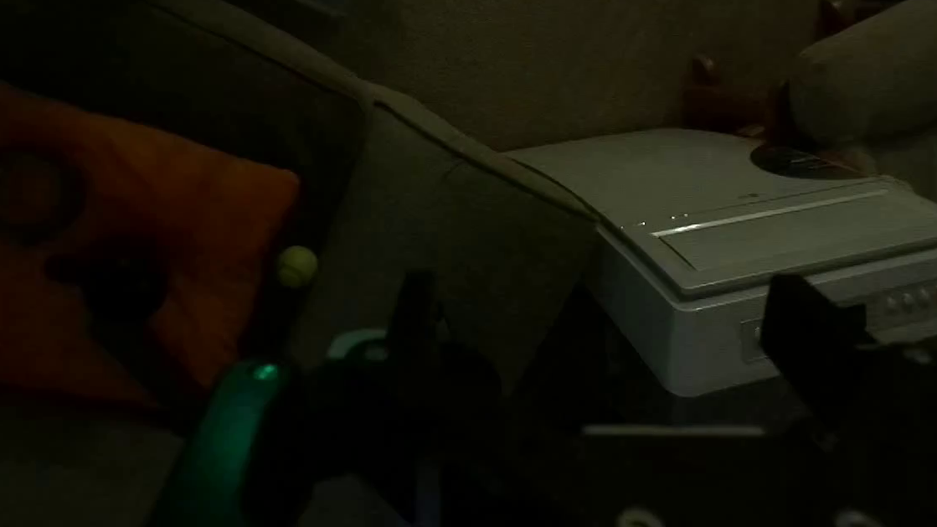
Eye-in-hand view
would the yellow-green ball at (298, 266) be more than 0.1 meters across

no

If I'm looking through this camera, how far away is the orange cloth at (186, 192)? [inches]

The orange cloth at (186, 192) sits about 30.5 inches away.

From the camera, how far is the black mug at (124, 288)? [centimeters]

It's about 73.6 centimeters away.

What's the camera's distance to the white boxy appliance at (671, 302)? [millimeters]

Roughly 644 millimeters from the viewpoint.

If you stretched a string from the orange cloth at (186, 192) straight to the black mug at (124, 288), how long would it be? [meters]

Roughly 0.136 meters in a straight line.

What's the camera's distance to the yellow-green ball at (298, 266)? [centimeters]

About 84.8 centimeters from the camera.

